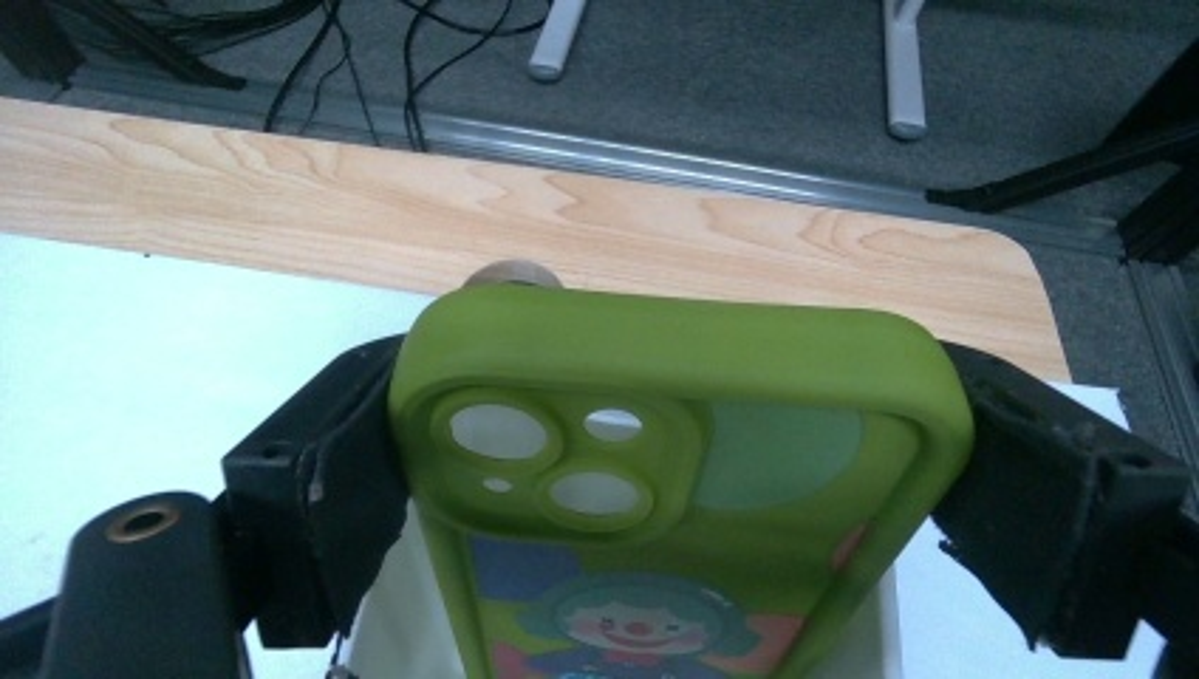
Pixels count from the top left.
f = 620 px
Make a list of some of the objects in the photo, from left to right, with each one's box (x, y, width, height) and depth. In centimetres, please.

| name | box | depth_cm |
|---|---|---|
| black cable | [404, 0, 111, 153] | 120.8 |
| white metal table leg | [529, 0, 59, 82] | 127.3 |
| white metal table leg | [882, 0, 46, 141] | 126.3 |

